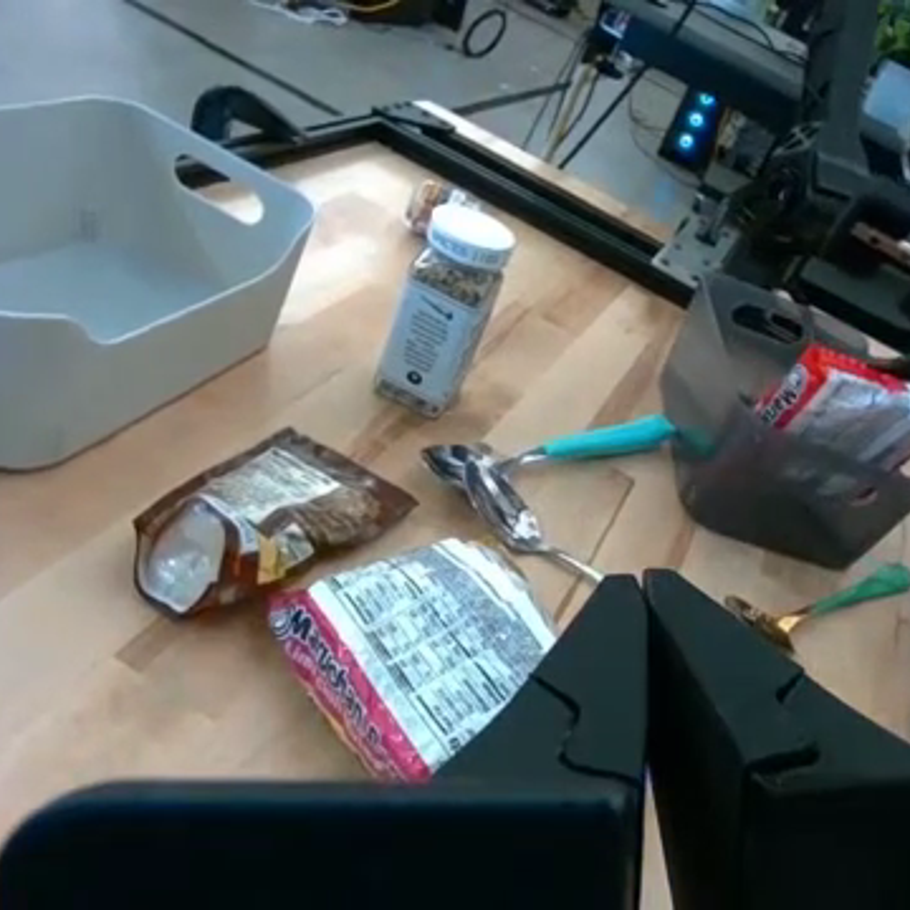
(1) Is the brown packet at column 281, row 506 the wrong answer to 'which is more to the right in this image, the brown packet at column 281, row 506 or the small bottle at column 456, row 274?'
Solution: Yes.
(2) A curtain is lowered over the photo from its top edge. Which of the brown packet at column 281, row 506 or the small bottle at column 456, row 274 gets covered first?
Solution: The small bottle.
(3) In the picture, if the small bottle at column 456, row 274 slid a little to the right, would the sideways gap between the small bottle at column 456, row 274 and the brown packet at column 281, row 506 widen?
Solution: Yes.
